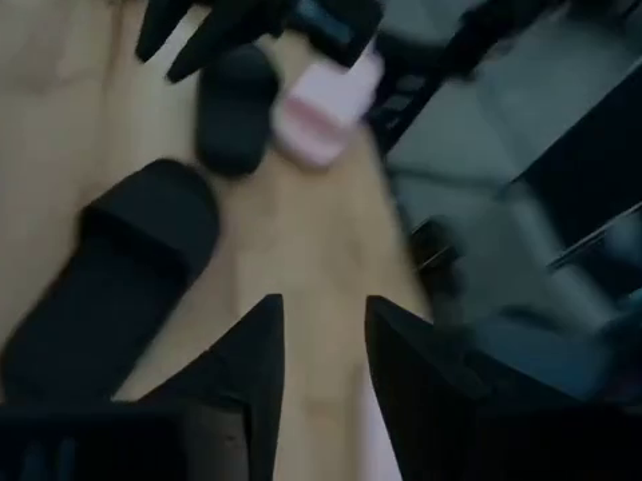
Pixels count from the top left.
Input: Point column 352, row 406 is how far from the camera?
Output: 36.4 centimeters
Input: How far off is point column 122, row 334 from whoever took this picture?
Output: 29.5 centimeters
Input: Find the distance between point column 341, row 450 and the camera.
Output: 33.7 centimeters
Input: Check which of point column 28, row 271 and point column 79, row 31 is farther from the camera.
Output: point column 79, row 31
Input: Is it point column 504, row 36 or point column 252, row 194 that's closer to the camera?
Output: point column 252, row 194
Input: dist point column 504, row 36 to point column 341, row 450?
Output: 73.4 centimeters
Input: So how far is point column 28, row 271 from point column 122, row 334?
Output: 9.6 centimeters
